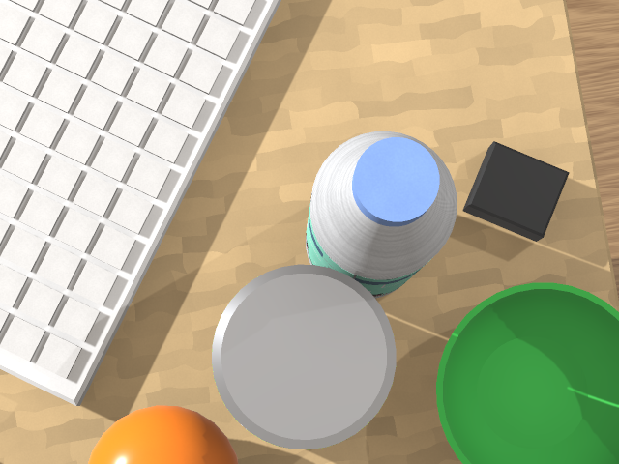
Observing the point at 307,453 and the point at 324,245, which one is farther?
the point at 307,453

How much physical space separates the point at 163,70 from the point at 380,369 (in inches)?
7.81

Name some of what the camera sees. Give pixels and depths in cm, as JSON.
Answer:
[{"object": "bowl", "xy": [533, 379], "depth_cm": 60.3}, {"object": "bottle", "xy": [380, 210], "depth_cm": 43.5}]

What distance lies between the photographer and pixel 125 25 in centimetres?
60.8

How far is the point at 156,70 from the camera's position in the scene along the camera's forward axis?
0.609 m

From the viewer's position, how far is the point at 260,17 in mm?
613

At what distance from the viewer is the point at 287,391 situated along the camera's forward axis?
49.5cm

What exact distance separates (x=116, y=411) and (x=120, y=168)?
117 mm

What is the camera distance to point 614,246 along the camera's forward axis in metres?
1.331

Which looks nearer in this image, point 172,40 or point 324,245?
point 324,245

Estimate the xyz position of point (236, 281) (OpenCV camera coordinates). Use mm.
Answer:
(-36, 24, 610)

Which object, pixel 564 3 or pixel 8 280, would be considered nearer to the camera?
pixel 8 280

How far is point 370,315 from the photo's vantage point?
19.66 inches

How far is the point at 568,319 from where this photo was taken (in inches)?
23.54

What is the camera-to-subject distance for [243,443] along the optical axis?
600mm

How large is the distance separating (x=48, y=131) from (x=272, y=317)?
17.1 centimetres

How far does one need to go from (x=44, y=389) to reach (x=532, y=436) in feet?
0.764

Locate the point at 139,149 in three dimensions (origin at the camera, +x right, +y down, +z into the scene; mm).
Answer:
(-82, -40, 603)
